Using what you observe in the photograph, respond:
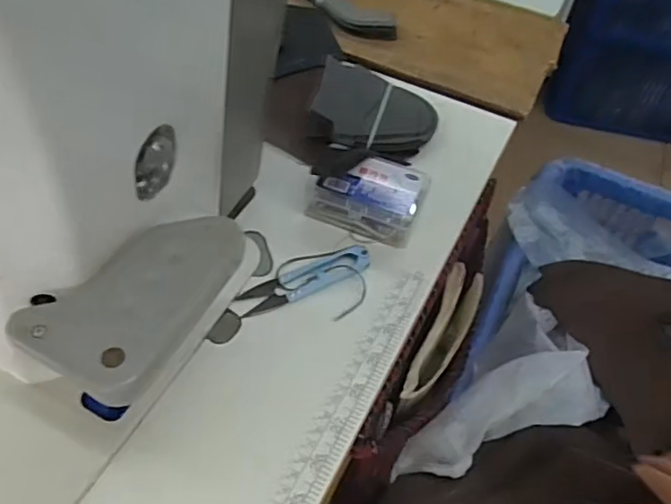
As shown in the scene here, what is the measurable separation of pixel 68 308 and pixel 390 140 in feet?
0.99

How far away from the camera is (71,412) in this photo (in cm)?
35.1

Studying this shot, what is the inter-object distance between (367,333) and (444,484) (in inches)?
6.65

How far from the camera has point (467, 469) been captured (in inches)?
19.36

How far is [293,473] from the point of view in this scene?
0.35 meters

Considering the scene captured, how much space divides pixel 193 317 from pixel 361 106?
0.28 m

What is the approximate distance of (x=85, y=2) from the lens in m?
0.82

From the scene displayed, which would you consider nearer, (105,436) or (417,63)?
(105,436)

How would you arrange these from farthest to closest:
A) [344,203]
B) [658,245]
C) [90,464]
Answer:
[658,245]
[344,203]
[90,464]

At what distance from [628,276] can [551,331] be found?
4.76 inches

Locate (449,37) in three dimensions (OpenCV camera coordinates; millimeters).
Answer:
(116, -219, 621)

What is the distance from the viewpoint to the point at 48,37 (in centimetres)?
81.7

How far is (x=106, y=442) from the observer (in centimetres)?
35.1

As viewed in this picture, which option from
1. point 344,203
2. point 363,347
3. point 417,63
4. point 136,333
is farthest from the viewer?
point 417,63

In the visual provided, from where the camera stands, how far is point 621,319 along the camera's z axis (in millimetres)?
630

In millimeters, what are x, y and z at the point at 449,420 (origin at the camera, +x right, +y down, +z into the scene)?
(94, 138, 501)

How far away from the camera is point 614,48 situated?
142.3 cm

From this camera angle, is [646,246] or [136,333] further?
[646,246]

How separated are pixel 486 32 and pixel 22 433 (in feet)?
1.78

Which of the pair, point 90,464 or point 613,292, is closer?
point 90,464

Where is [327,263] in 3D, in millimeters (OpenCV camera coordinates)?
(-6, 8, 443)

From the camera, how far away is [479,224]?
1.737 ft

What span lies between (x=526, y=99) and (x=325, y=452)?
0.39 m
